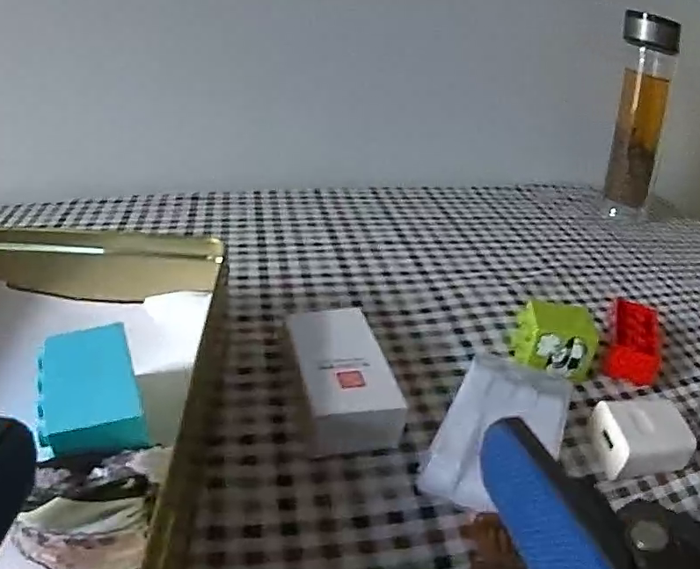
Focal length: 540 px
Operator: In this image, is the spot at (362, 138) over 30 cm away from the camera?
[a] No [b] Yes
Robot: [b] Yes
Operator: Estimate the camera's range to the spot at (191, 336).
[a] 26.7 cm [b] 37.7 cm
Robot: [a] 26.7 cm
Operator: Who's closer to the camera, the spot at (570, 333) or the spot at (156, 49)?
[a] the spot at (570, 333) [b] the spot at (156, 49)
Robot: [a] the spot at (570, 333)
